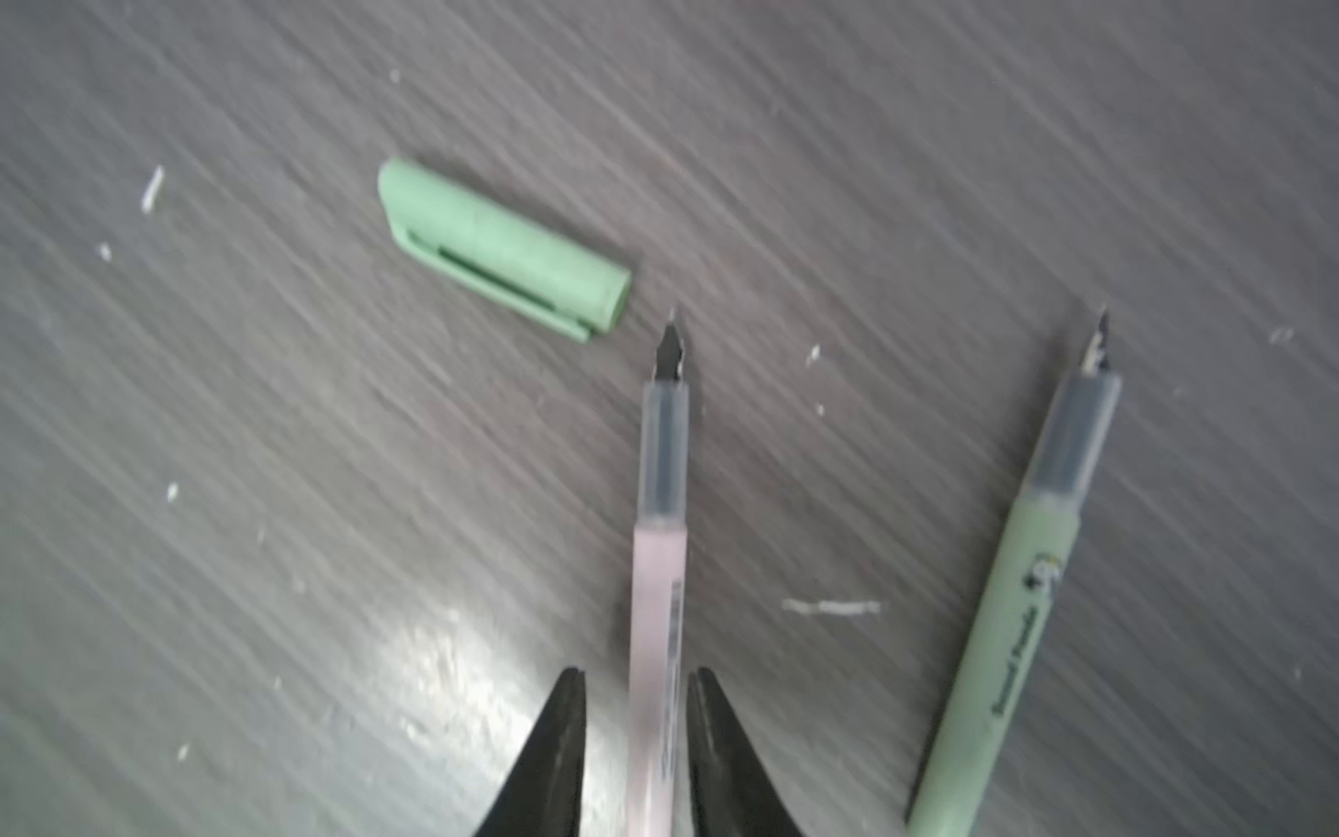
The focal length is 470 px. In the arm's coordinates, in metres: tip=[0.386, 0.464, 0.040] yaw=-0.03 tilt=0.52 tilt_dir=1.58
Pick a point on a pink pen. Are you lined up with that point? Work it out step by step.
Pink pen: at (662, 495)
Going straight down, the gripper lands at: (635, 669)
Gap right in the picture ≈ 0.006 m
Gap up in the picture ≈ 0.036 m
Picture right, in the arm's axes = (cos(yaw), sin(yaw)) = (cos(-0.03), sin(-0.03)) = (1.000, -0.030)
Picture up, in the arm's axes = (-sin(yaw), cos(yaw)) = (0.030, 1.000)
Move = gap right · picture right + gap up · picture up = 0.006 · (1.000, -0.030) + 0.036 · (0.030, 1.000) = (0.007, 0.036) m
Goal = tip + move = (0.386, 0.464) + (0.007, 0.036) = (0.393, 0.500) m
Length of the move = √(0.007² + 0.036²) = 0.037 m
Lined up (within 0.02 m)? 0.037 ≥ 0.02, so no
